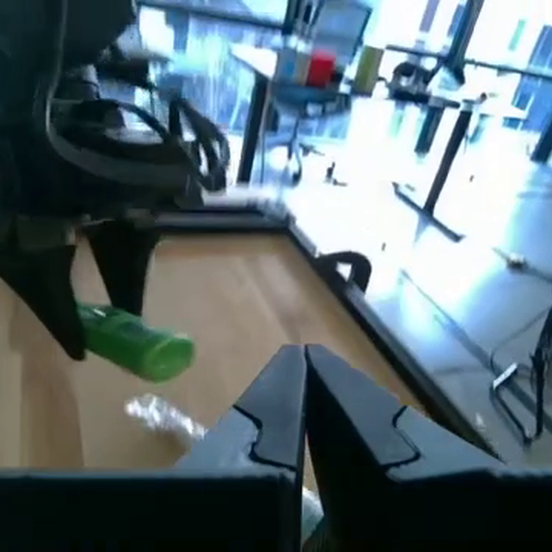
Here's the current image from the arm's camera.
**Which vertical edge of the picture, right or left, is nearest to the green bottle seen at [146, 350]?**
left

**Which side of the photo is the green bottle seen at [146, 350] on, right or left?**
left

